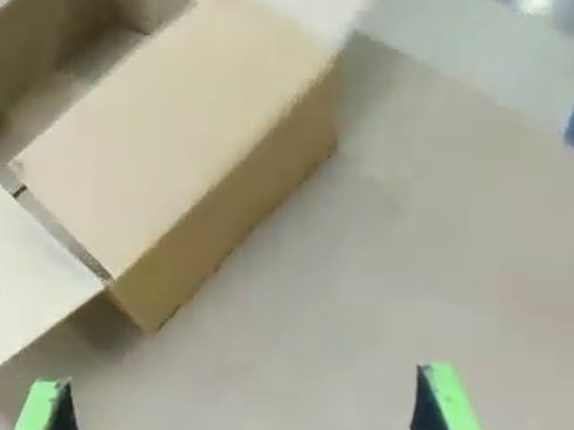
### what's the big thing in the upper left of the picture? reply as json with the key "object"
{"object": "cardboard box"}

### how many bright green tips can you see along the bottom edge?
two green tips

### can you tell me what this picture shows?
a slightly blurry view of an open cardboard box on a plain light brownish surface, with two green gripper tips poking in at the bottom.

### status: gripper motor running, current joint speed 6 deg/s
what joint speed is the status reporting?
the status reports a joint speed of 6 deg/s.

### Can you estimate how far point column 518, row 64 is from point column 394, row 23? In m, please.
0.41 meters.

